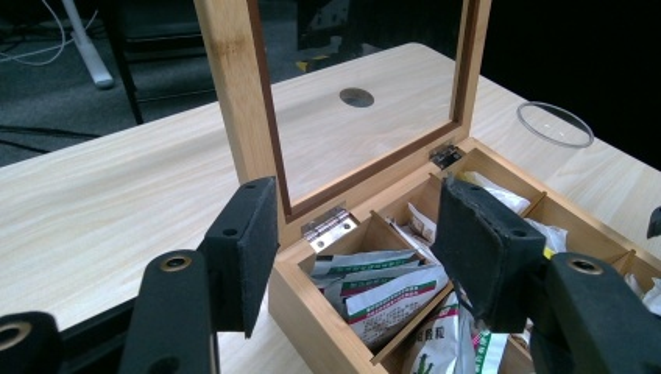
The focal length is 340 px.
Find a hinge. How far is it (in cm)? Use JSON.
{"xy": [334, 223], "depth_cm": 22.8}
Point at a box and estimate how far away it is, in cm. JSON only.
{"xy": [339, 200], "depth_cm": 22.9}
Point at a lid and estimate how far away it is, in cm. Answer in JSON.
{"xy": [339, 128], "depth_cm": 21.4}
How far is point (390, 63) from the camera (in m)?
0.224
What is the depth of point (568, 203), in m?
0.275
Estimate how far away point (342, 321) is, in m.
0.182
